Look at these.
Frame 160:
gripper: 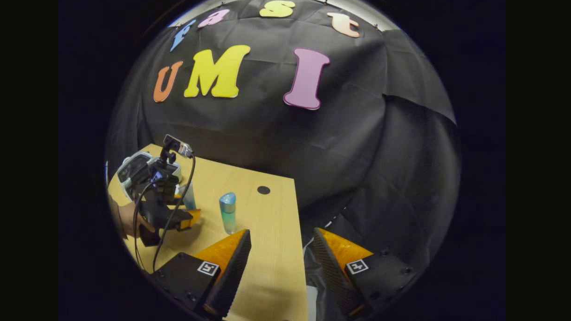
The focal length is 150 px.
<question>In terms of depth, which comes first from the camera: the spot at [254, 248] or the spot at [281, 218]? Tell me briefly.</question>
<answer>The spot at [254, 248], I think.</answer>
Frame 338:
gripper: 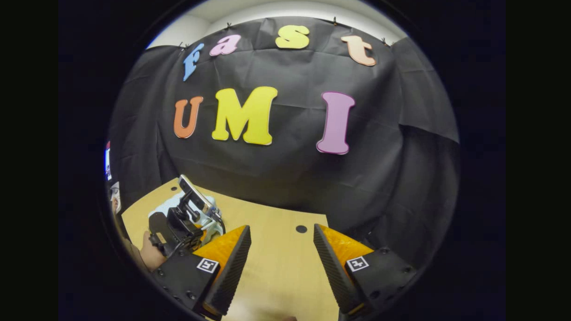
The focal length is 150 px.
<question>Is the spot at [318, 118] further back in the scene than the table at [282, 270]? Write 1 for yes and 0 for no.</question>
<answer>1</answer>
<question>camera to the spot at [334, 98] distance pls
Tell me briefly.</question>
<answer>Estimated at 62.9 centimetres.</answer>
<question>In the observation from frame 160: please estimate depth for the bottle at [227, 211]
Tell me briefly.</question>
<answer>33.4 centimetres from the camera.</answer>
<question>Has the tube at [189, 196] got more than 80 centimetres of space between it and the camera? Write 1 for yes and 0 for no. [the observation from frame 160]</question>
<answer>0</answer>
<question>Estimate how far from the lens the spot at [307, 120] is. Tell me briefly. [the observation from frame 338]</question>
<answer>Maybe 66.1 centimetres.</answer>
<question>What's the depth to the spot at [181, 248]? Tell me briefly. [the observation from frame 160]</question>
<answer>I'd estimate 27.5 centimetres.</answer>
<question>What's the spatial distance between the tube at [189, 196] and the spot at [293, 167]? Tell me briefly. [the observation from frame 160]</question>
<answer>I'd say 53.6 centimetres.</answer>
